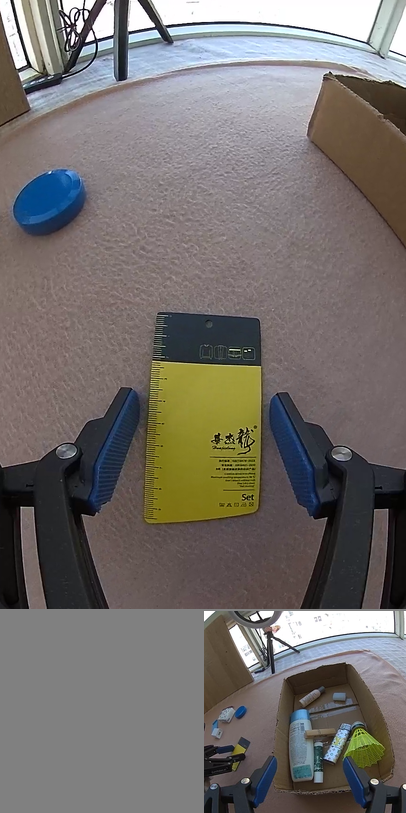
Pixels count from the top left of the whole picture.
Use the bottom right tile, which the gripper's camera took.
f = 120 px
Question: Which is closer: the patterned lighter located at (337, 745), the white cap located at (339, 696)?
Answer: The patterned lighter.

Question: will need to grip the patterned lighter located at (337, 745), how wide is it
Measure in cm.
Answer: 2.3 centimeters.

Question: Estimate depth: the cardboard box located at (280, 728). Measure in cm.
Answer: 20.9 centimeters.

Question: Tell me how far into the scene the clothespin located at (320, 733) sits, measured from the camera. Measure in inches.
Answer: 8.1 inches.

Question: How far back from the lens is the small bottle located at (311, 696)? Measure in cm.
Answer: 26.9 centimeters.

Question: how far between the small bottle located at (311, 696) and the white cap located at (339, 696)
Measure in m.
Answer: 0.065 meters.

